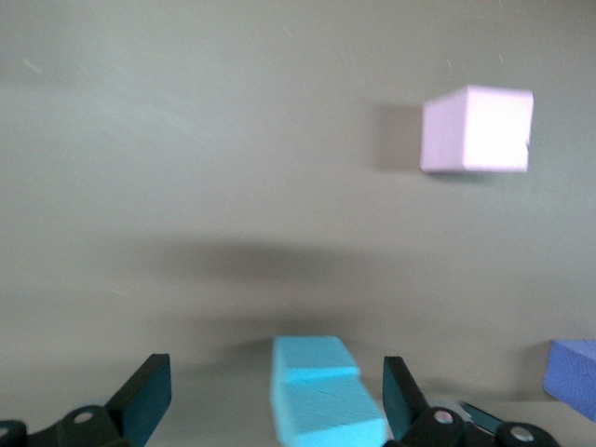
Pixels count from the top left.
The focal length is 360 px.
Q: Left of the end effector or right of it, where's the blue blocks at (321, 390)? Return JSON.
A: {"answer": "right"}
Q: up or down in the cam view to aim at the blue blocks at (321, 390)
Return JSON.
A: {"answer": "down"}
Q: From the tips of the fingers, how far forward along the approach axis is the blue blocks at (321, 390)? Use cm. Return JSON.
A: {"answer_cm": 8.9}
